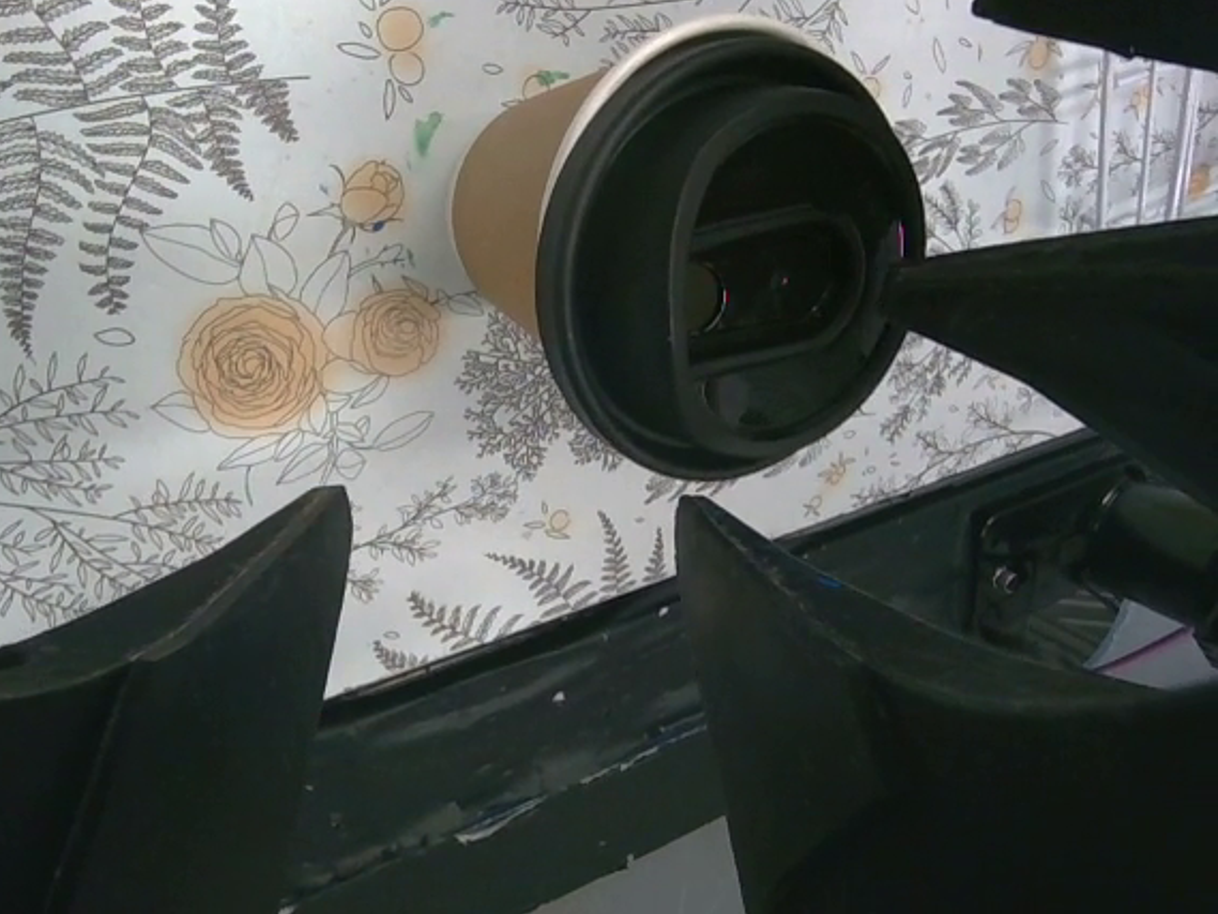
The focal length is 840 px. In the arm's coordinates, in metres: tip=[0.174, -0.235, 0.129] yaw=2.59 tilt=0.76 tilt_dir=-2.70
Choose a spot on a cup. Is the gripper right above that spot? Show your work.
Cup: at (731, 281)
Going straight down, the gripper lands at: (337, 385)
Offset right in the picture ≈ 0.046 m
Offset up in the picture ≈ 0.039 m
Picture right, in the arm's axes = (cos(yaw), sin(yaw)) = (cos(2.59), sin(2.59)) = (-0.852, 0.524)
Picture up, in the arm's axes = (-sin(yaw), cos(yaw)) = (-0.524, -0.852)
Move = offset right × picture right + offset up × picture up = 0.046 × (-0.852, 0.524) + 0.039 × (-0.524, -0.852) = (-0.060, -0.009) m
Target = tip + move = (0.174, -0.235) + (-0.060, -0.009) = (0.114, -0.244) m
Length of the move = √((-0.060)² + (-0.009)²) = 0.061 m
Lined up (within 0.02 m)? 0.061 ≥ 0.02, so no
